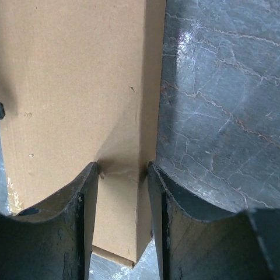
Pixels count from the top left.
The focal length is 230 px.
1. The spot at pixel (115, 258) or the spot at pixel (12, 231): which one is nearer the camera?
spot at pixel (12, 231)
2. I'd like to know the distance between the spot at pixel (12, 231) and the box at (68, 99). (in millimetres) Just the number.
114
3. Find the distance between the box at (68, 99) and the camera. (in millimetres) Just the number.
144
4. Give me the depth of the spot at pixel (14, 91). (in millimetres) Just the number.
163
